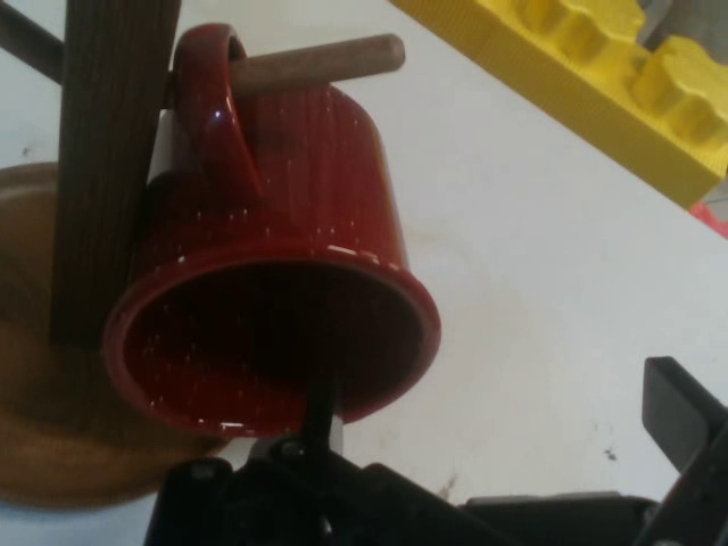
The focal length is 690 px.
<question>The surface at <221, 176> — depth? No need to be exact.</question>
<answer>roughly 18 centimetres</answer>
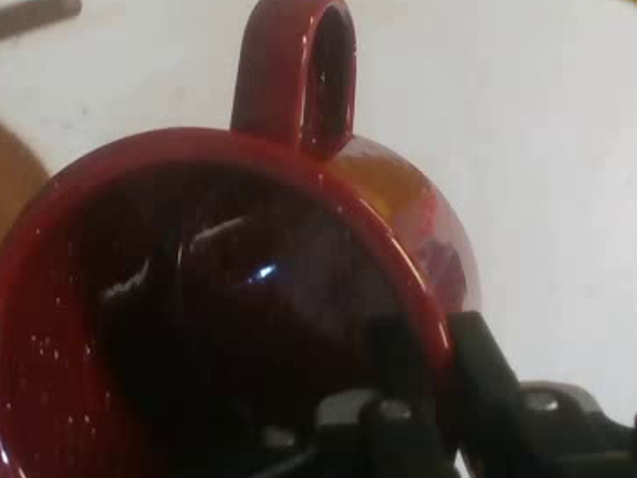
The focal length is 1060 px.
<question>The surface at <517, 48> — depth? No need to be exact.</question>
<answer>roughly 55 centimetres</answer>
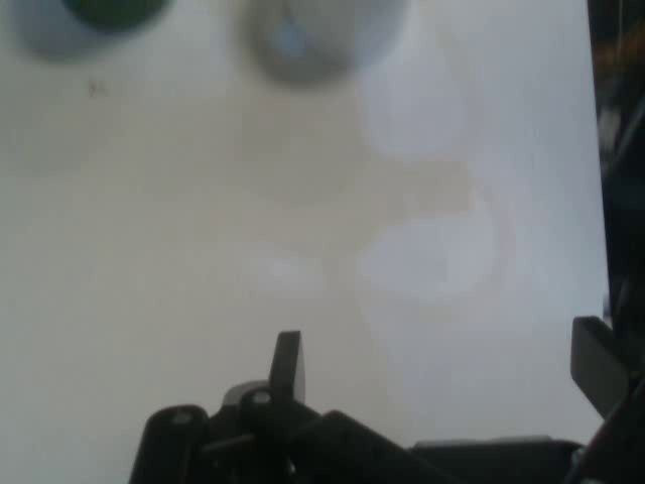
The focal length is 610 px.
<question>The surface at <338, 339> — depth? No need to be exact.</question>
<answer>roughly 35 centimetres</answer>
